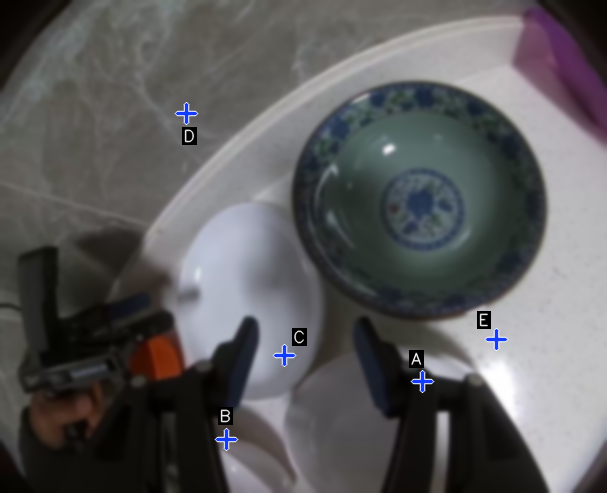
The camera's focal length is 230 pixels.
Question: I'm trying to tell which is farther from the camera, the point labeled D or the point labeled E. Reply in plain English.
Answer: The point labeled D lies farther out.

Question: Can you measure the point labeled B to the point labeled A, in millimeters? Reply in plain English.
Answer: roughly 243 millimeters

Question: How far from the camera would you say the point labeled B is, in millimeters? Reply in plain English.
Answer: It's about 193 millimeters away.

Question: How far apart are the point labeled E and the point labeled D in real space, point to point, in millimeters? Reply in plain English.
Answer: About 268 millimeters apart.

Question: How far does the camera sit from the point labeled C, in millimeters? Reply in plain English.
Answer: Somewhere near 176 millimeters.

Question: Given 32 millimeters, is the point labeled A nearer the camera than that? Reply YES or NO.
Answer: NO

